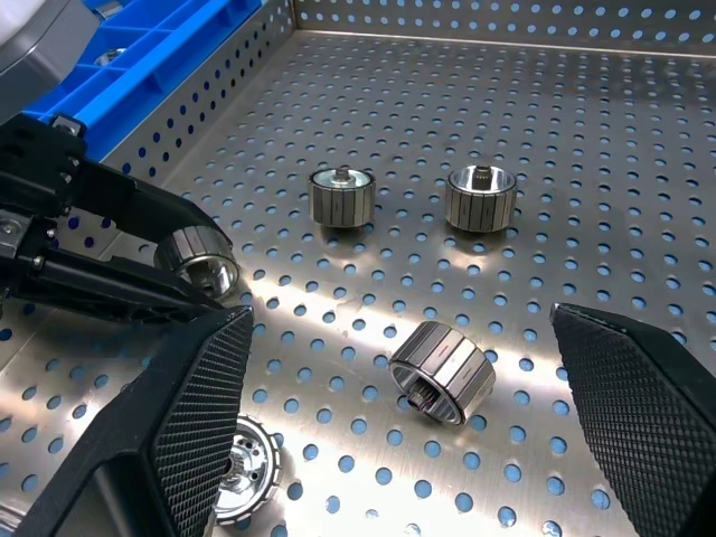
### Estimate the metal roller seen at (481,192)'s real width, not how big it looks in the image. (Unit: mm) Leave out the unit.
38

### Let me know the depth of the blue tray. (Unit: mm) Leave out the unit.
260

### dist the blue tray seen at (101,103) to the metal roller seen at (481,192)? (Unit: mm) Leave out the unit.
228

